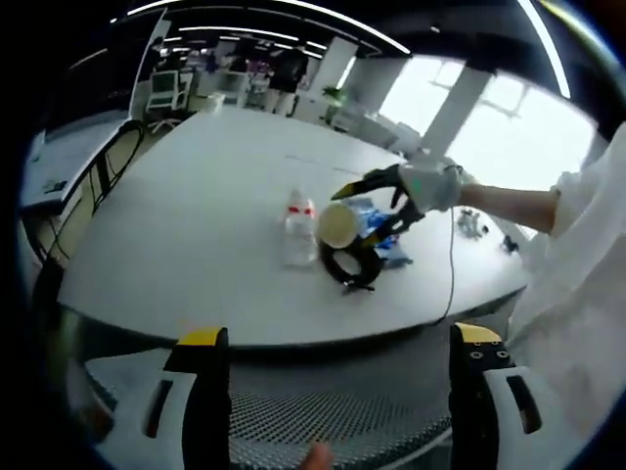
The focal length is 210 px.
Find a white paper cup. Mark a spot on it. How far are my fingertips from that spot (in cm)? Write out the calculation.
Where the fingertips would meet: pixel (329, 322), depth ≈ 12.4 cm
White paper cup: pixel (337, 224), depth ≈ 34.4 cm
Forward = object depth - fingertip depth = 34.4 - 12.4 = 22.0 cm
Right of the fingertips ≈ 1.0 cm
Down from the fingertips ≈ -7.9 cm
Total distance = sqrt(forward^2 + right^2 + down^2) = sqrt(22.0^2 + 1.0^2 + (-7.9)^2) = 23.4 cm
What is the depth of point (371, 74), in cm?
419.0
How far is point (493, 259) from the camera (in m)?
0.793
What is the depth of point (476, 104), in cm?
191.9
